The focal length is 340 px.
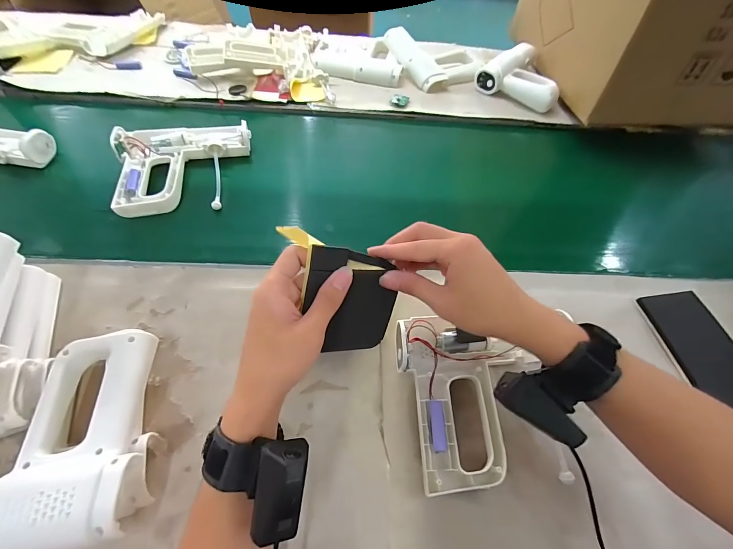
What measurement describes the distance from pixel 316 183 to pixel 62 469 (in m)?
0.65

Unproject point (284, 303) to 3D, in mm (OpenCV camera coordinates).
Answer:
(-64, 23, 264)

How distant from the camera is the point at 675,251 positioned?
4.017 ft

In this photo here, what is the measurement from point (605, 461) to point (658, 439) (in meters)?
0.12

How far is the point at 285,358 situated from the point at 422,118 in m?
0.66

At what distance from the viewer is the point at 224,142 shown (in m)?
0.59

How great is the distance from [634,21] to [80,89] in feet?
3.40

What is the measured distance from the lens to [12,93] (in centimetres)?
68.3

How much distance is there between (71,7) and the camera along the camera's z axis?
4.477 ft

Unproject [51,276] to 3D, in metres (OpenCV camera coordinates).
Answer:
(-0.390, 0.003, 0.417)

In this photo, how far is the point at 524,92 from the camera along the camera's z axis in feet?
2.42

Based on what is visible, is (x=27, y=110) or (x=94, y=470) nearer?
(x=94, y=470)

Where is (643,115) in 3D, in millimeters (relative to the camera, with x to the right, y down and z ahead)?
(541, -312, 658)

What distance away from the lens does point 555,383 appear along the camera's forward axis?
0.883 ft

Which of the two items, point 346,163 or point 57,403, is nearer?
point 57,403

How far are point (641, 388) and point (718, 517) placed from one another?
0.334ft

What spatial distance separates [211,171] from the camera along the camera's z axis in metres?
0.58

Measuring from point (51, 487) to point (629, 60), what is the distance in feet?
3.13

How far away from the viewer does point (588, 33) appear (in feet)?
2.16

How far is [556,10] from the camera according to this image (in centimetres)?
74.3

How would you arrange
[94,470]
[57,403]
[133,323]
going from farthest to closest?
[133,323]
[57,403]
[94,470]

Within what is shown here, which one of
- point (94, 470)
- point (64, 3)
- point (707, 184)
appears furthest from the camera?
point (64, 3)

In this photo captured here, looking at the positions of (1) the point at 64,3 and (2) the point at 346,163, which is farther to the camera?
(1) the point at 64,3
